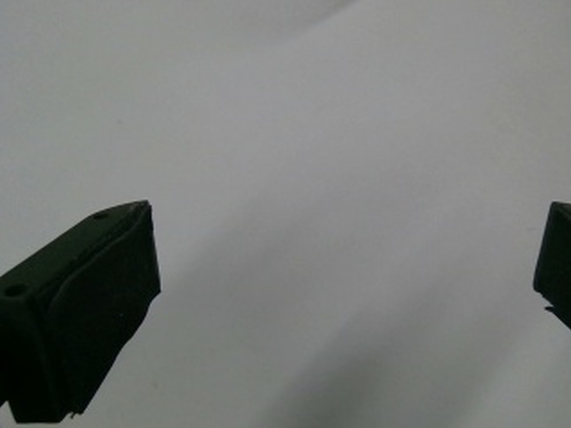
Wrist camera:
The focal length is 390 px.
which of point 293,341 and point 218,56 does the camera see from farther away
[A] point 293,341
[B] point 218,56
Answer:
B
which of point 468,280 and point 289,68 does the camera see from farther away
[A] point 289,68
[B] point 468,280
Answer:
A
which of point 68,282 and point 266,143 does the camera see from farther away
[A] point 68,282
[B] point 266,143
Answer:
B
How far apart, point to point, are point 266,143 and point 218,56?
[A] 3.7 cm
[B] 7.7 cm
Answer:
B
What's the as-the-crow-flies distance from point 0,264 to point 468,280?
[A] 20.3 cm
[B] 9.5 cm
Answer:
A
